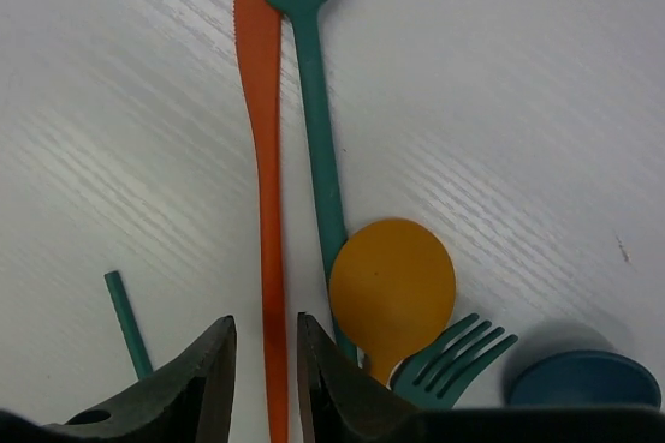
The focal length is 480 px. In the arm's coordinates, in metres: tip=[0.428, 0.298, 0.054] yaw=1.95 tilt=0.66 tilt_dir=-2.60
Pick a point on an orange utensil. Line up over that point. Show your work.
Orange utensil: at (257, 22)
Where the gripper would land: (272, 309)
Gap right in the picture ≈ -0.001 m
Gap up in the picture ≈ 0.091 m
Picture right, in the arm's axes = (cos(yaw), sin(yaw)) = (cos(1.95), sin(1.95)) = (-0.370, 0.929)
Picture up, in the arm's axes = (-sin(yaw), cos(yaw)) = (-0.929, -0.370)
Move = gap right × picture right + gap up × picture up = -0.001 × (-0.370, 0.929) + 0.091 × (-0.929, -0.370) = (-0.084, -0.035) m
New position = tip + move = (0.428, 0.298) + (-0.084, -0.035) = (0.344, 0.263) m
Length of the move = √((-0.084)² + (-0.035)²) = 0.091 m
Lined up before moving (within 0.02 m)? 0.091 ≥ 0.02, so no
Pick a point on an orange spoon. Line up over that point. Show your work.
Orange spoon: at (393, 282)
Where the gripper would land: (272, 309)
Gap right in the picture ≈ 0.040 m
Gap up in the picture ≈ 0.012 m
Picture right, in the arm's axes = (cos(yaw), sin(yaw)) = (cos(1.95), sin(1.95)) = (-0.370, 0.929)
Picture up, in the arm's axes = (-sin(yaw), cos(yaw)) = (-0.929, -0.370)
Move = gap right × picture right + gap up × picture up = 0.040 × (-0.370, 0.929) + 0.012 × (-0.929, -0.370) = (-0.026, 0.033) m
New position = tip + move = (0.428, 0.298) + (-0.026, 0.033) = (0.402, 0.331) m
Length of the move = √((-0.026)² + 0.033²) = 0.042 m
Lined up before moving (within 0.02 m)? 0.042 ≥ 0.02, so no
